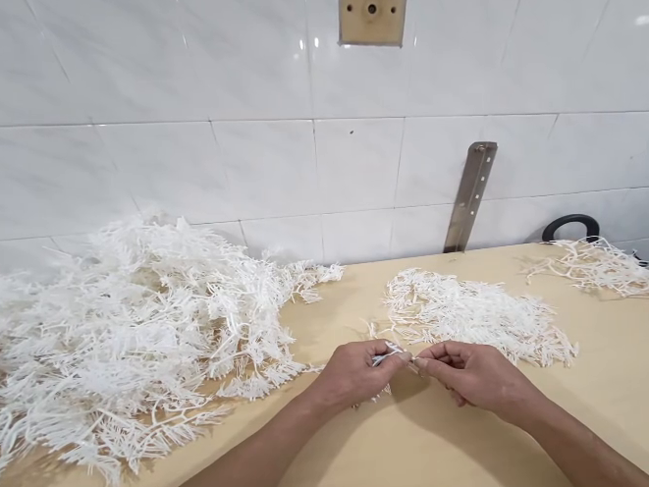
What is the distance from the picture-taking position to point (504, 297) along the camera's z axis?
494 mm

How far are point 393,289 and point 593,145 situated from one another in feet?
1.914

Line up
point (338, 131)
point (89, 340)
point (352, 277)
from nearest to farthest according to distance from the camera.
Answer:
1. point (89, 340)
2. point (338, 131)
3. point (352, 277)

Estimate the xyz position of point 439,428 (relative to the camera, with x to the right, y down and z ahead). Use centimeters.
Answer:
(12.8, 27.2, 30.6)

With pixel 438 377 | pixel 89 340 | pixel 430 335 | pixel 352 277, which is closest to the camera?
pixel 438 377

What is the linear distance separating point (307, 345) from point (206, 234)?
301mm

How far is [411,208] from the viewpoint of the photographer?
25.24 inches

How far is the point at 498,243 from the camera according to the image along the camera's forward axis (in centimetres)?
73.3

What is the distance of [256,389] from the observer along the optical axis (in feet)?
1.186

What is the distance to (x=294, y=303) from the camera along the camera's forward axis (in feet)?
1.767

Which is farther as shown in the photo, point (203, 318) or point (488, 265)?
point (488, 265)

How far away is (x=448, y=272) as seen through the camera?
0.621 m

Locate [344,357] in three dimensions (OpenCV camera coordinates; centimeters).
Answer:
(2.2, 16.8, 32.5)

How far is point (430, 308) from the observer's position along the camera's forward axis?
497 millimetres

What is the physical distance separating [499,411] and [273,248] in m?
0.487

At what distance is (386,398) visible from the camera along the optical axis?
348mm

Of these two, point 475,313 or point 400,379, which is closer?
point 400,379

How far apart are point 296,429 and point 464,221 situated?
591mm

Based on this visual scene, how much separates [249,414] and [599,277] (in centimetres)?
67.2

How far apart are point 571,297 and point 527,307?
0.383 feet

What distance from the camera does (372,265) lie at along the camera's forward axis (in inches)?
25.15

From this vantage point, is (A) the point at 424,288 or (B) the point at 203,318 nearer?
(B) the point at 203,318

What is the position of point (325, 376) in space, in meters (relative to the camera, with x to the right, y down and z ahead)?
(0.001, 0.191, 0.315)
